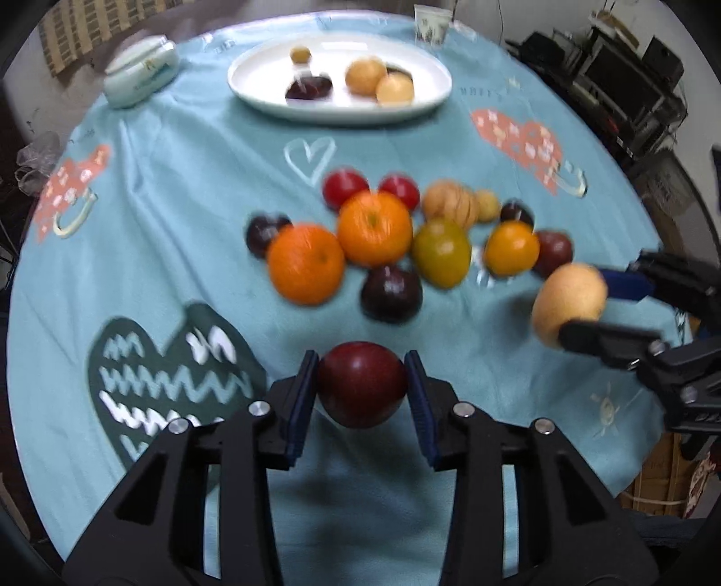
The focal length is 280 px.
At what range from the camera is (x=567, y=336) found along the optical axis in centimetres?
9.7

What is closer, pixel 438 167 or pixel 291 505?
pixel 291 505

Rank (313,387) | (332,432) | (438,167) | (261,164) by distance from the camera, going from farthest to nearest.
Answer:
(438,167) > (261,164) > (332,432) > (313,387)

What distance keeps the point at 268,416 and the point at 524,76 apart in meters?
0.617

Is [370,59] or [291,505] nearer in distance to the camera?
[291,505]

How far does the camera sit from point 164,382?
0.419ft

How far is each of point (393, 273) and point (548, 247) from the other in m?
0.124

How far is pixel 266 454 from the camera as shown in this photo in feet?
0.206

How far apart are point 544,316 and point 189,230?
0.742 feet

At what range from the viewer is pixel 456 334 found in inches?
6.50

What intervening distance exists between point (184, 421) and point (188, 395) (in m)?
0.081

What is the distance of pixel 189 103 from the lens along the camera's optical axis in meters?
0.230

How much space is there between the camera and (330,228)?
184mm

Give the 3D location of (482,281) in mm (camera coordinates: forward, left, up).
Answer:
(183, -86, 3)

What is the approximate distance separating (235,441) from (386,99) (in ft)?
0.895

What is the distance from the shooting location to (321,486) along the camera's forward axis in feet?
0.393

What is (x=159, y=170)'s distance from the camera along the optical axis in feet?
0.621

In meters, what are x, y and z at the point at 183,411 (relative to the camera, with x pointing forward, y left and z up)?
(0.124, 0.102, -0.073)

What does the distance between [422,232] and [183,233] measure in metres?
0.165

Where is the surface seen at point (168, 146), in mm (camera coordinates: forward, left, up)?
(202, 192, 140)

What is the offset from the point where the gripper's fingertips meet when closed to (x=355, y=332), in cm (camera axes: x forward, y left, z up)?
(2.8, 0.3, 0.8)

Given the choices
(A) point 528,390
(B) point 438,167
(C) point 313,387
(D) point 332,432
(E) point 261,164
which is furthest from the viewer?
(B) point 438,167

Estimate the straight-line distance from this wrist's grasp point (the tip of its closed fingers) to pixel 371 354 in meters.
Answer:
0.024

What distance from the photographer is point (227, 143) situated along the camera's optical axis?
20.4 cm

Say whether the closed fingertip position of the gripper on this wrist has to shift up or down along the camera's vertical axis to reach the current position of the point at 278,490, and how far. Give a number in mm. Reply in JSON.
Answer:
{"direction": "down", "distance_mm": 76}

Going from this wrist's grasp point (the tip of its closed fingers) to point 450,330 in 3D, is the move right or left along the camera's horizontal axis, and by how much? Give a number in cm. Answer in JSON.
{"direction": "right", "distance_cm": 5.6}
